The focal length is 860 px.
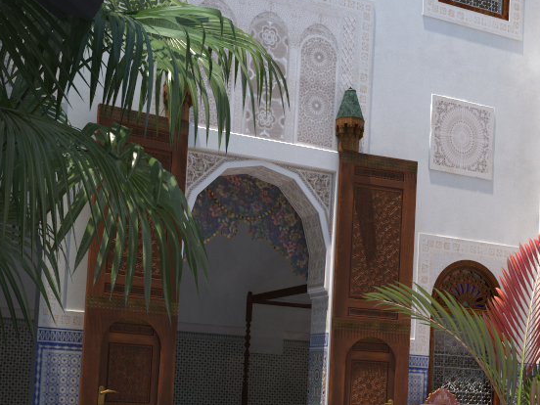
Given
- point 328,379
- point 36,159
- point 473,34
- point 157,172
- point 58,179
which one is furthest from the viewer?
point 473,34

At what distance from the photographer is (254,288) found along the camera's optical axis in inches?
336

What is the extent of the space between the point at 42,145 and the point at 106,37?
1.01m

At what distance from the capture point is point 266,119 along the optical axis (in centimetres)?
578

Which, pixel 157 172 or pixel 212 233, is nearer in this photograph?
pixel 157 172

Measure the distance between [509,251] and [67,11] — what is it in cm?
427

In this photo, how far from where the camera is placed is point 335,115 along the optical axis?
236 inches

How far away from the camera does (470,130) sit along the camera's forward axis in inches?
254

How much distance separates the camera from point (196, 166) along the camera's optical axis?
5.53m

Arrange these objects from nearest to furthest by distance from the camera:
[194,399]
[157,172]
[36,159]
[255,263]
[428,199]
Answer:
1. [36,159]
2. [157,172]
3. [428,199]
4. [194,399]
5. [255,263]

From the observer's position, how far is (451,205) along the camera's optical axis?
20.6ft

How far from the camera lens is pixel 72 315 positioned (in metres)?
5.02

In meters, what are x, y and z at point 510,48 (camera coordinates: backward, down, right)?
(-6.74, -1.14, 1.81)

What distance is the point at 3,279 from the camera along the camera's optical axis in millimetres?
4861

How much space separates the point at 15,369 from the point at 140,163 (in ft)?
13.7

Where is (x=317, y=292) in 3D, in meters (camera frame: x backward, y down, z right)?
(-5.88, 0.62, 0.33)

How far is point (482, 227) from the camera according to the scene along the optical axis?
20.9 ft

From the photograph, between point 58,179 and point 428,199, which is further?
point 428,199

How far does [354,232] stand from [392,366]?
0.95m

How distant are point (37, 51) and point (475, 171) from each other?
4.16 metres

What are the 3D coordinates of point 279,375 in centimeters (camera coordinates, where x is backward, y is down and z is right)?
(-847, 173, 9)

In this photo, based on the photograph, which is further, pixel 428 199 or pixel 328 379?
pixel 428 199

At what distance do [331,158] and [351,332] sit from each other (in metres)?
1.18
